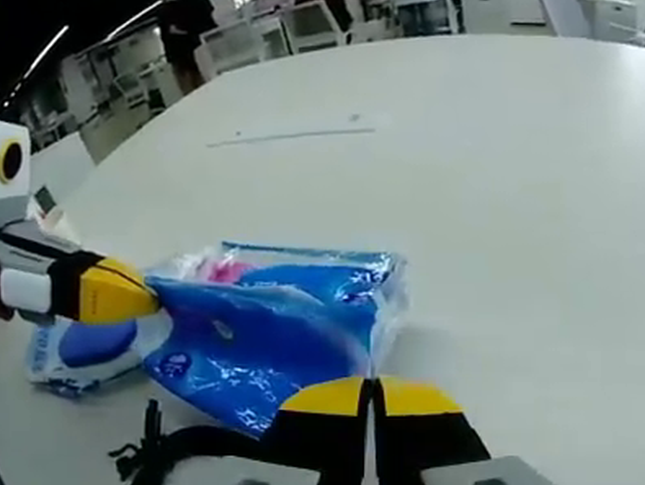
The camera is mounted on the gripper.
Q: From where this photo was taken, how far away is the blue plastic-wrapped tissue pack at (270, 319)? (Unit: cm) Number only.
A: 14.8
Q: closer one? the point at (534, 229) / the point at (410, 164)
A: point at (534, 229)
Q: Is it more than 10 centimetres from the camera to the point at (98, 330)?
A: yes
